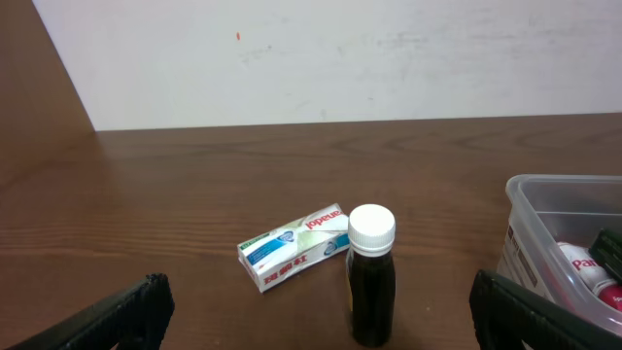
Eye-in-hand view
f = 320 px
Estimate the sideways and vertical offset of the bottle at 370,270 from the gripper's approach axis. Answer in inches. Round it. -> 1 inch right; 3 inches down.
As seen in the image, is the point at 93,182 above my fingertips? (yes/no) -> Yes.
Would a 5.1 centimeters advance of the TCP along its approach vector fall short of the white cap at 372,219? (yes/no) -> Yes.
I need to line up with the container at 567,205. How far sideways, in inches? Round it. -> 8 inches right.
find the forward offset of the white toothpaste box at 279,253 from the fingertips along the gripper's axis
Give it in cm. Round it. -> 16 centimeters.
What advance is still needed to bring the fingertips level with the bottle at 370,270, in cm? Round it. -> 8 centimeters.
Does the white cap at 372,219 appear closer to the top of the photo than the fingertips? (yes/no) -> Yes.
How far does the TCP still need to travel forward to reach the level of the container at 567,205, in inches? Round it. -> 6 inches.
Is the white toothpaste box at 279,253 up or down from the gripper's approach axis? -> Down.
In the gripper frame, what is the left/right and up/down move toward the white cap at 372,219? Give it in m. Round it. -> 0.04 meters right; 0.04 meters down.
